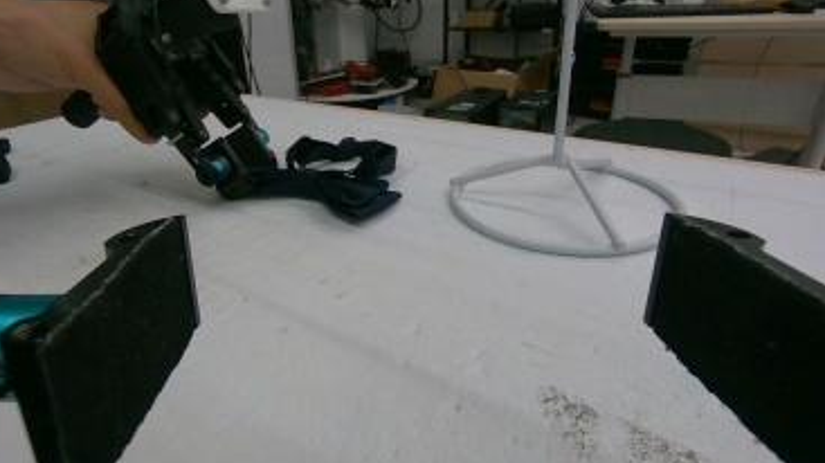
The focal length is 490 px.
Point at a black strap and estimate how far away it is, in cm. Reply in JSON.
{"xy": [354, 192], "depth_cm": 30.6}
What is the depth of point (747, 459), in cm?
14.4
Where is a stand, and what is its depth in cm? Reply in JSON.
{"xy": [558, 160], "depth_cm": 30.1}
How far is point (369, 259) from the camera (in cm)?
25.6
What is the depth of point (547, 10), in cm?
269.5
